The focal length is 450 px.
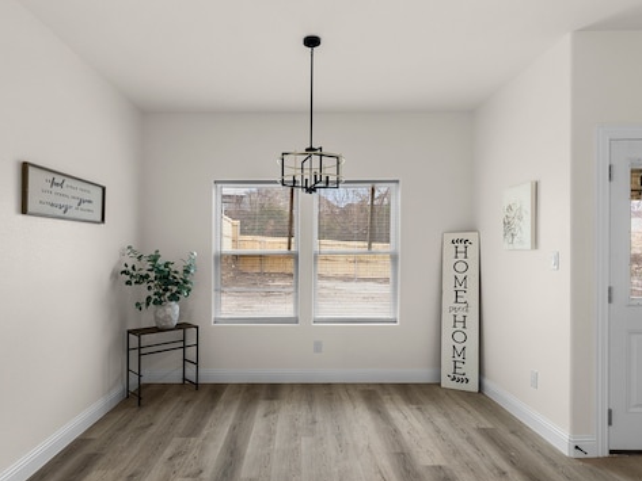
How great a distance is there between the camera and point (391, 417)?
370 cm

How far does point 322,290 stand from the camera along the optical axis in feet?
15.6

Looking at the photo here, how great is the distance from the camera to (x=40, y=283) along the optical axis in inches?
106

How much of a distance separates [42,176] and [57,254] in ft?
1.77

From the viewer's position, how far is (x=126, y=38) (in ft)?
9.81

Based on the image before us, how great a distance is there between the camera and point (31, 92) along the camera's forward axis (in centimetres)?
264

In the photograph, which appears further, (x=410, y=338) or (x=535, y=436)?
(x=410, y=338)

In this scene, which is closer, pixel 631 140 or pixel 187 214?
pixel 631 140

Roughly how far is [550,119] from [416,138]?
60.2 inches

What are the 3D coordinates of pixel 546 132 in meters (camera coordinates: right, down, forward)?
(1.66, -0.80, 3.43)

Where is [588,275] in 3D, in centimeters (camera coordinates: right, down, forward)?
(178, 24, 312)

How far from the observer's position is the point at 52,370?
2850 mm

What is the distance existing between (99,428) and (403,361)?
291 centimetres

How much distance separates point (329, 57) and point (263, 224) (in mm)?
1934

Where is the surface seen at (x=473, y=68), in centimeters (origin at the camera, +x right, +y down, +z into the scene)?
(120, -137, 366)

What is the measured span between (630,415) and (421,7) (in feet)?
9.84

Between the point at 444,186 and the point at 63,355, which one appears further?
the point at 444,186

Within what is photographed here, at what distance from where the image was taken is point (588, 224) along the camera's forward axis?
123 inches

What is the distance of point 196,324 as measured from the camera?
179 inches

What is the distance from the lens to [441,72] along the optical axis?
371 cm

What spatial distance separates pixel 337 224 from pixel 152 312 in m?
2.11
